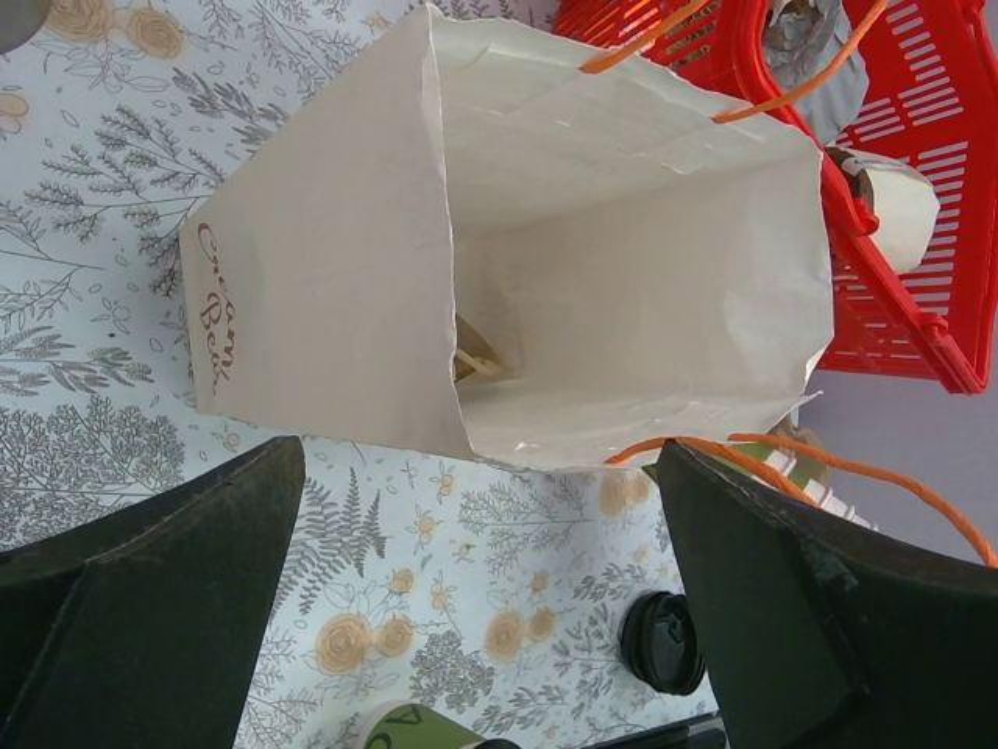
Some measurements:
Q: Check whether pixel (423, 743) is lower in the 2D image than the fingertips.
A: yes
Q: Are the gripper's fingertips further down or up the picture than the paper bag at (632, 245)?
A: down
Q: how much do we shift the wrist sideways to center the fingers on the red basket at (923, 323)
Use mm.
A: right: 323 millimetres
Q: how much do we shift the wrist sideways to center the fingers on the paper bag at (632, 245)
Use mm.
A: right: 80 millimetres
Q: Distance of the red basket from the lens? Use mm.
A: 447 millimetres
